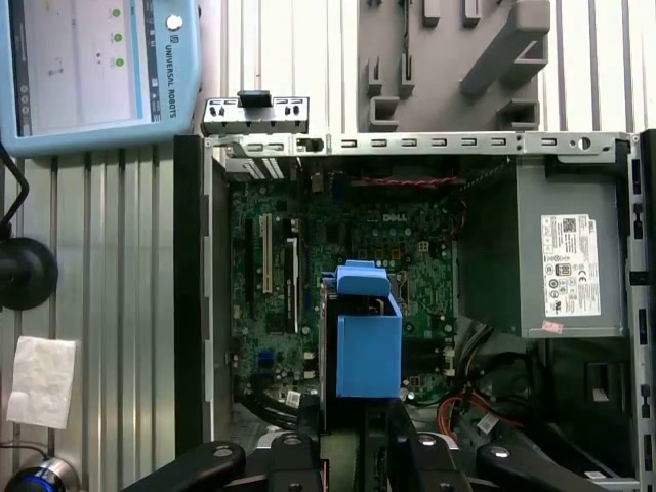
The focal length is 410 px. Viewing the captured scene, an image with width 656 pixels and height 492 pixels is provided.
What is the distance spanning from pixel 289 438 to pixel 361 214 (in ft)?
1.15

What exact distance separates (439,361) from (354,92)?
12.58 inches

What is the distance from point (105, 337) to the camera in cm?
46.0

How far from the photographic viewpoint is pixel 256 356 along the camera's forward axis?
0.44 metres

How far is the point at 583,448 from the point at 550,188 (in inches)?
9.98

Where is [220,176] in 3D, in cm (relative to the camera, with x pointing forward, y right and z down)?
(39.0, -10.4, -7.2)

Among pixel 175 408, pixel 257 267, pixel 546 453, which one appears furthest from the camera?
pixel 257 267

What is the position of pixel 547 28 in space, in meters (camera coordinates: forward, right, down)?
(0.329, 0.180, -0.183)

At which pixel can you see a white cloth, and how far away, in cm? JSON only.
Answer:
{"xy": [41, 382], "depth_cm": 45.4}

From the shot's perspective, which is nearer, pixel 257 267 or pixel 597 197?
pixel 597 197

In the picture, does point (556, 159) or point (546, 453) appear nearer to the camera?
point (556, 159)

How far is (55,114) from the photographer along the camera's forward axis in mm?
441

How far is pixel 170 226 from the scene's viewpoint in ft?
1.52

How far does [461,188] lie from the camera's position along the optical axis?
436 mm

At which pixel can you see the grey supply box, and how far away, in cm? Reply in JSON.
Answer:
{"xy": [559, 257], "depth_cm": 30.7}

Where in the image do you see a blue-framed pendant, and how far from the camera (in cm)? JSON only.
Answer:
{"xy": [93, 72], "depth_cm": 44.3}

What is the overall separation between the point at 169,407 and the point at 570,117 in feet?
1.88

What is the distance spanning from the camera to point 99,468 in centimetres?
45.5

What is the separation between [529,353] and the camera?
45.2 cm

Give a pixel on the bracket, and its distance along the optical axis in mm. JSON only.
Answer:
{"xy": [368, 350], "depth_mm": 126}

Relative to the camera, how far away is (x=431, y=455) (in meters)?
0.10
